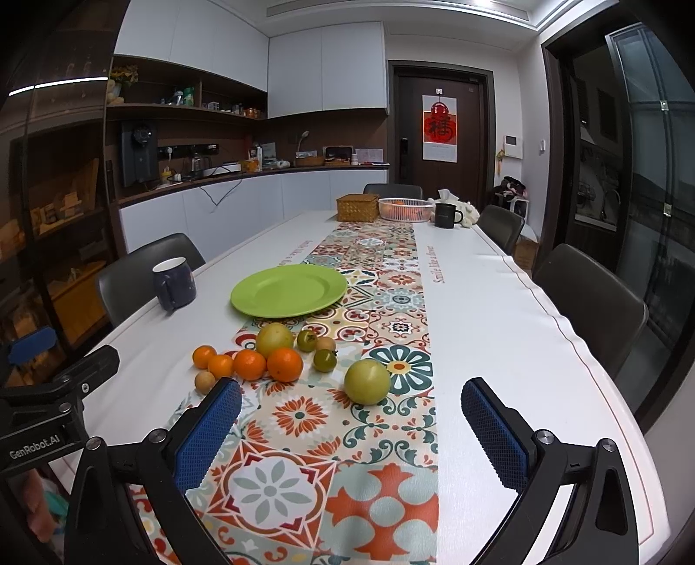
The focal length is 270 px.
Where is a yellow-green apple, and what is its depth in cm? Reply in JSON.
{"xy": [274, 340], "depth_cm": 31.4}
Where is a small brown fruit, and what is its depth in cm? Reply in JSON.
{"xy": [204, 381], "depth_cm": 26.8}
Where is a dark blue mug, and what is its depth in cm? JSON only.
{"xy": [174, 284], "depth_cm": 43.9}
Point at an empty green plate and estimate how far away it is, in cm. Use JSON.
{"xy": [288, 291], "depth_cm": 51.0}
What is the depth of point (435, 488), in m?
0.179
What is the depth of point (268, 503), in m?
0.168
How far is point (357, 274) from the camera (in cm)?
58.6
